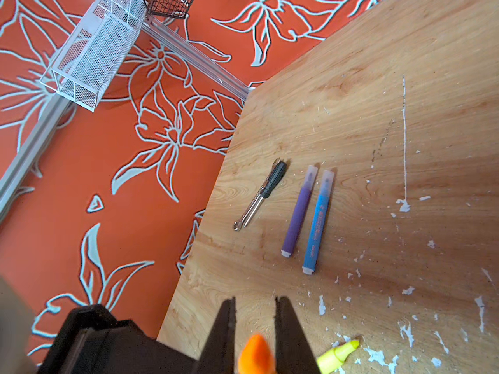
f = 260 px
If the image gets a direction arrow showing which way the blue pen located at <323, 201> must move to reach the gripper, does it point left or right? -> Left
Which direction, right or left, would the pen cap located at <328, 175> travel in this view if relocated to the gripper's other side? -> Left
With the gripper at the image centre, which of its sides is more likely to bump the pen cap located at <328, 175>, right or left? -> Right
